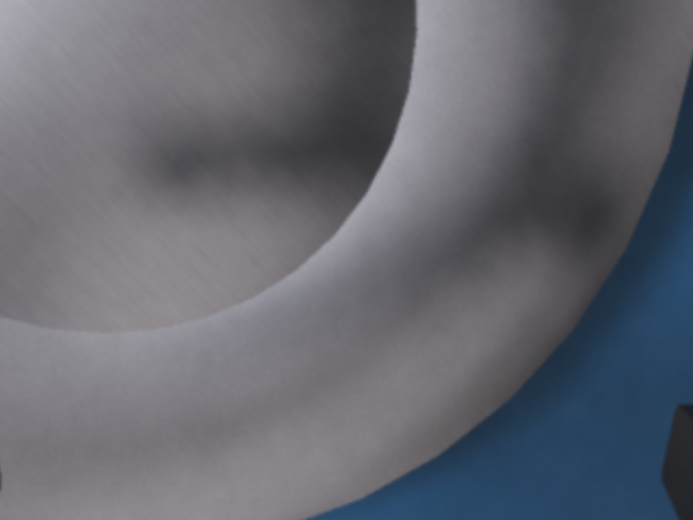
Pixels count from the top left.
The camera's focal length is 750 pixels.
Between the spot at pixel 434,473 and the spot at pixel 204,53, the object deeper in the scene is the spot at pixel 434,473.
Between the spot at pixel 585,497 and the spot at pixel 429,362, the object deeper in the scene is the spot at pixel 585,497.
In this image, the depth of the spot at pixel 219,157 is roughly 16.3 cm.
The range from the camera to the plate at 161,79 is 15.6 cm.
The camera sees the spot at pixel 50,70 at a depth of 15.6 cm.
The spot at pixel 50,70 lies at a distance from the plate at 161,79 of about 2.3 cm.
